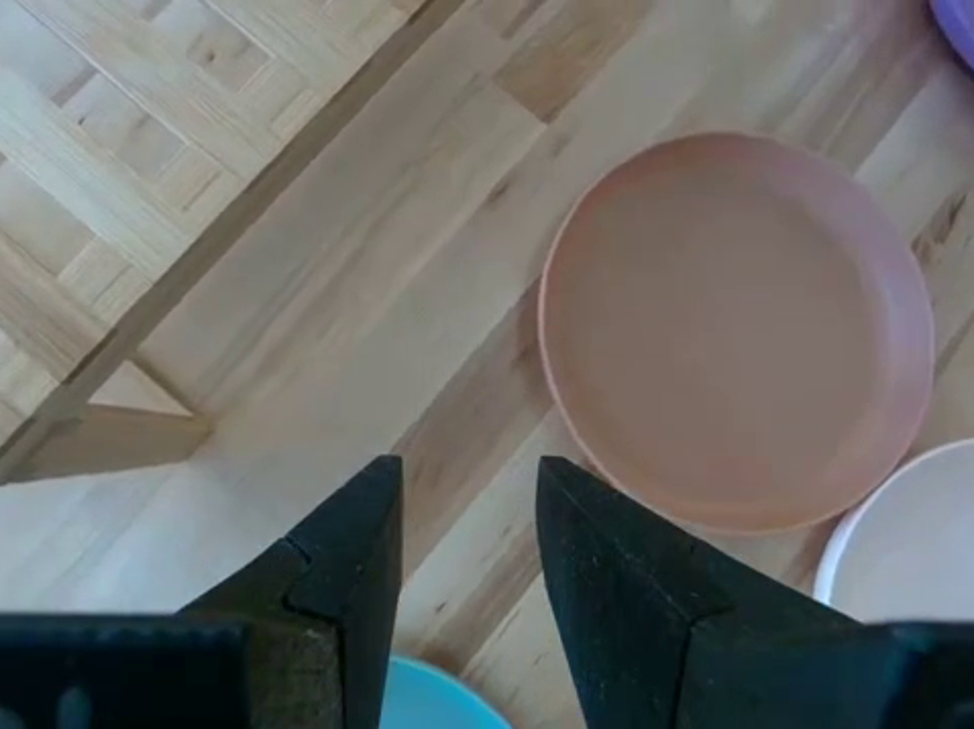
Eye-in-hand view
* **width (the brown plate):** 18.9cm
